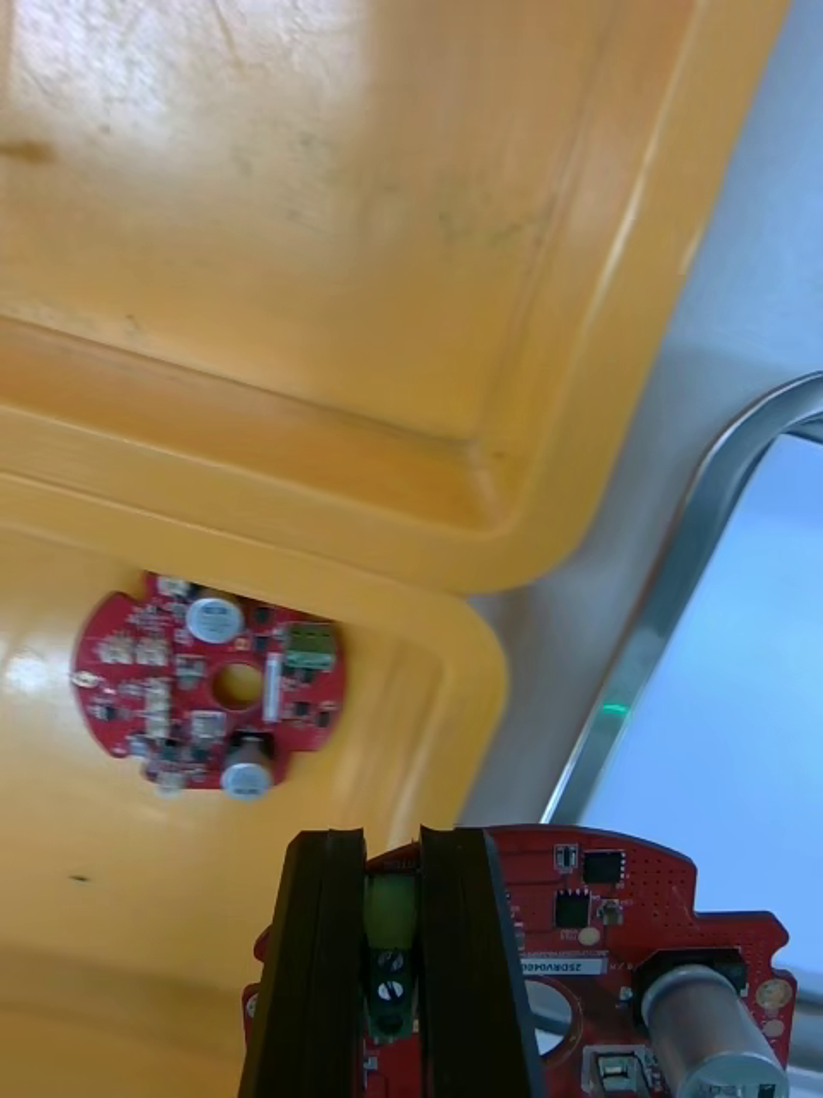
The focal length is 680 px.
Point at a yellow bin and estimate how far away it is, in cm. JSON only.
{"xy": [376, 321], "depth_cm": 19.6}
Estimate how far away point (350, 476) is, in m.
0.16
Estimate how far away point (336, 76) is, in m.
0.17
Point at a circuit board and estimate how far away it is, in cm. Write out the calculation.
Location: (158, 676)
Edges: (74, 659), (332, 728)
Apparent size = √((332 − 74)² + (728 − 659)²) = 267 px
True size ≈ 9.1 cm
Depth = focal length × true size ÷ apparent size = 680 × 9.1 ÷ 267 = 23.2 cm
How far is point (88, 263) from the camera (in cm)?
19.4
